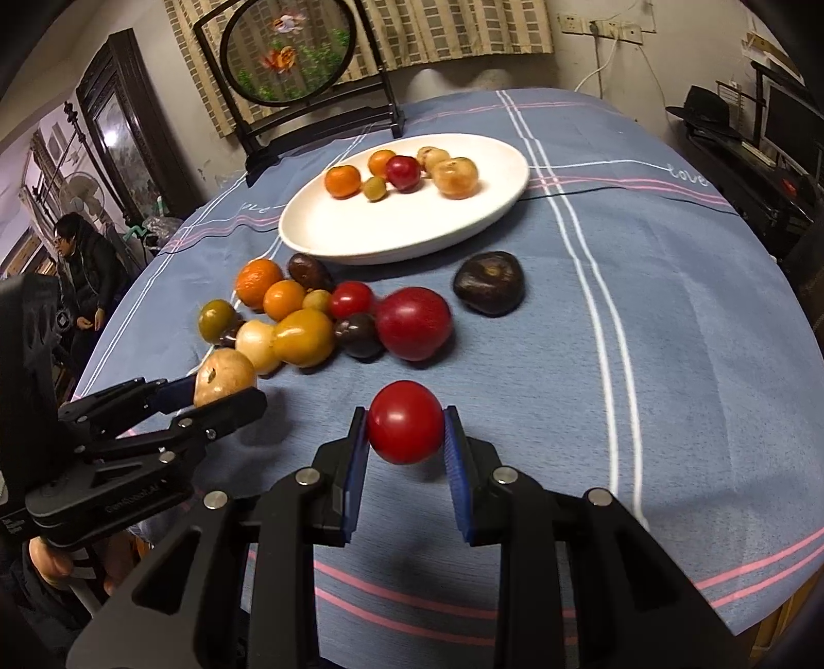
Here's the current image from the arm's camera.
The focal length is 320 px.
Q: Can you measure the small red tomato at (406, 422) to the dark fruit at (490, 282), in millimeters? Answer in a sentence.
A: Measured point to point, the small red tomato at (406, 422) and the dark fruit at (490, 282) are 111 millimeters apart.
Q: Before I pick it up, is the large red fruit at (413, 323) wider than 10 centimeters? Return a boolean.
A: False
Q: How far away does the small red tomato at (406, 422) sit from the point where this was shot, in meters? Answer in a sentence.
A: The small red tomato at (406, 422) sits 0.107 meters from the camera.
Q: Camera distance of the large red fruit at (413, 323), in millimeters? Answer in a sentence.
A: The range from the camera to the large red fruit at (413, 323) is 162 millimeters.
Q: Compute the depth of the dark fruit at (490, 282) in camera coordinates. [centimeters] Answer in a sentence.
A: The distance from the camera to the dark fruit at (490, 282) is 18.4 centimeters.
